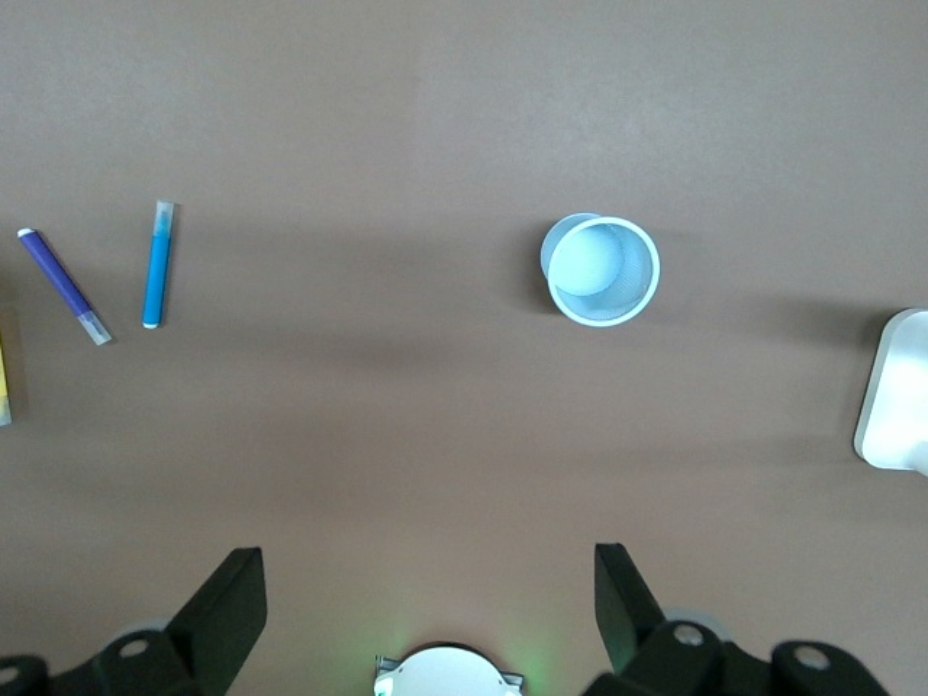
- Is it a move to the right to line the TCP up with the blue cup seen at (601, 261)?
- Yes.
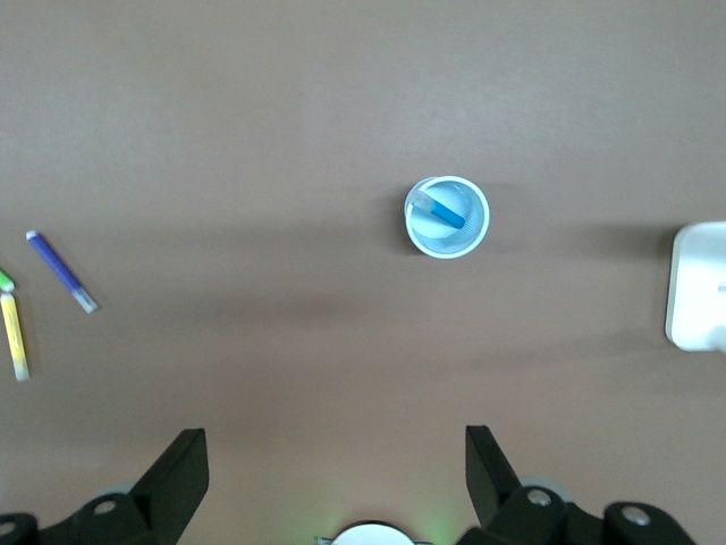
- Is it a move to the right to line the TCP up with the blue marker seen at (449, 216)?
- Yes.
